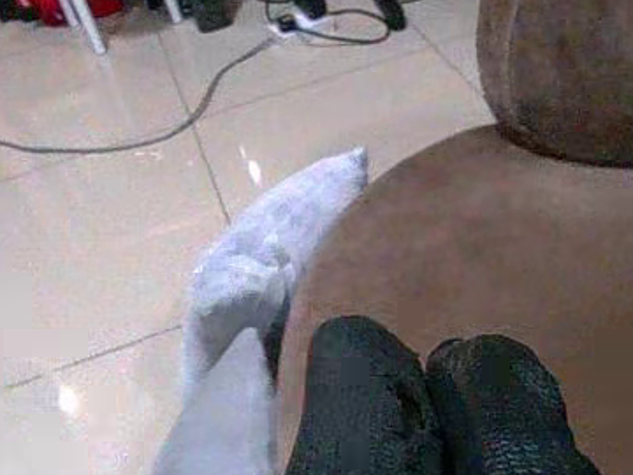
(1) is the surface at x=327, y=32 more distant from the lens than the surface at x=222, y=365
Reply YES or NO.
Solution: YES.
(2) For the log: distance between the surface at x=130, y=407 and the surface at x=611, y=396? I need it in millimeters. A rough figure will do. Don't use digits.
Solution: Seven hundred fifty-six millimetres.
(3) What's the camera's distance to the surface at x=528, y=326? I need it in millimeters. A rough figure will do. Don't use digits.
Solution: Four hundred eighty-nine millimetres.
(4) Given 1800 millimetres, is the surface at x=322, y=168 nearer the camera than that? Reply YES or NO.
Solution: YES.
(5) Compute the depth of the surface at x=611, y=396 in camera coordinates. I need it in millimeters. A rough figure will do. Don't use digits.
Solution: Four hundred thirty-eight millimetres.
